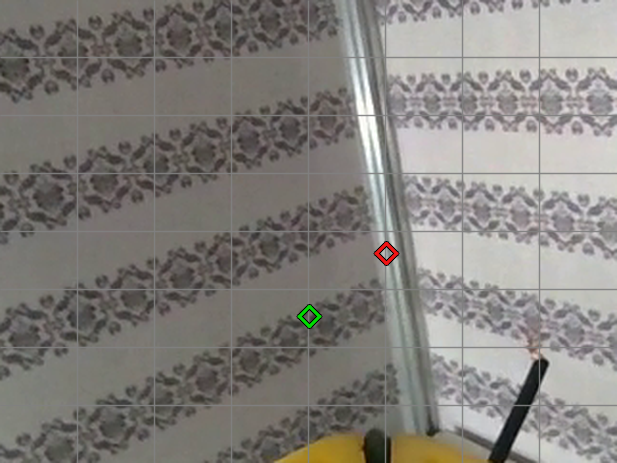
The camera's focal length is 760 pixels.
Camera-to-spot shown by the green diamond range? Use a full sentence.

Measured from the camera, the spot shown by the green diamond is 99.8 cm away.

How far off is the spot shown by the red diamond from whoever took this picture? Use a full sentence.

The distance from the camera to the spot shown by the red diamond is 104.1 cm.

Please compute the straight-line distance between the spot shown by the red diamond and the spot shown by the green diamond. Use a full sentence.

The distance separating the spot shown by the red diamond and the spot shown by the green diamond is roughly 14.0 cm.

